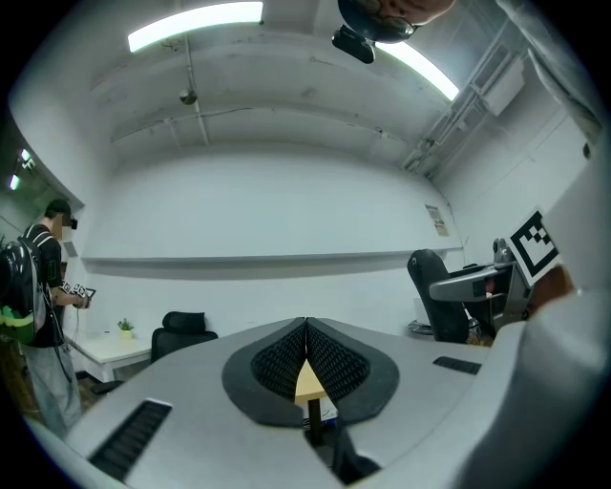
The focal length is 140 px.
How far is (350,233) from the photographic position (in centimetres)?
134.9

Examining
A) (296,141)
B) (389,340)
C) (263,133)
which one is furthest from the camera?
(296,141)

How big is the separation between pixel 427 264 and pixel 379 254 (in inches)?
53.81

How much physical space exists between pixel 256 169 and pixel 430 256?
172.4cm

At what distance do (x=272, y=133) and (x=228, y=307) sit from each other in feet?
6.99

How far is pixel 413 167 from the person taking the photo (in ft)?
7.18

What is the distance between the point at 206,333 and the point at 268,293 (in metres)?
0.57

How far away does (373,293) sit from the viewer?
4.330ft

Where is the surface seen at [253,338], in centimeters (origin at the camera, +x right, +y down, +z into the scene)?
(-3.2, 5.7, 7.6)

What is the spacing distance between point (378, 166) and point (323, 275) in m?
2.00

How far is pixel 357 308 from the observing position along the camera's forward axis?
48.61 inches

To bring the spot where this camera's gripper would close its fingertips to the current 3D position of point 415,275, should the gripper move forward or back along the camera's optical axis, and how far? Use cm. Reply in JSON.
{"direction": "forward", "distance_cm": 7.9}

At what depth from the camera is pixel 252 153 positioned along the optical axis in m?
1.58

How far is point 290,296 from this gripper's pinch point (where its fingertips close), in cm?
113.3

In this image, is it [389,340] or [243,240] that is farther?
[243,240]

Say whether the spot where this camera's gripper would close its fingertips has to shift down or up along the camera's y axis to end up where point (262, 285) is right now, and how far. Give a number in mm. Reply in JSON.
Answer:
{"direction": "down", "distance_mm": 277}

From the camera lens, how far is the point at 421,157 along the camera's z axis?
6.498 ft

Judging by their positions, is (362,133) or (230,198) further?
(362,133)

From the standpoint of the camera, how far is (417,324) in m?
1.09

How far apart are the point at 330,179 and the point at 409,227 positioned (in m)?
1.16

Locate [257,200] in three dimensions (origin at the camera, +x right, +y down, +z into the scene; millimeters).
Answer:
(-461, -436, 1297)

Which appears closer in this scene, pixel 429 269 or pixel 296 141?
pixel 429 269

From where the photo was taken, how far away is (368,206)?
1560mm

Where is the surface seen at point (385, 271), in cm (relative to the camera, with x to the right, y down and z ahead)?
(86.5, 28.3, 144.4)

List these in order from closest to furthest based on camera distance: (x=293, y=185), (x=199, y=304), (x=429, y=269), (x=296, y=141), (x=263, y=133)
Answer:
(x=429, y=269)
(x=199, y=304)
(x=293, y=185)
(x=263, y=133)
(x=296, y=141)

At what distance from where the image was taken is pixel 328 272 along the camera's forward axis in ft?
4.33

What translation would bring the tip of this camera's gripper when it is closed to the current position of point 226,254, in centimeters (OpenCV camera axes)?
(-62.6, 1.5, 93.3)
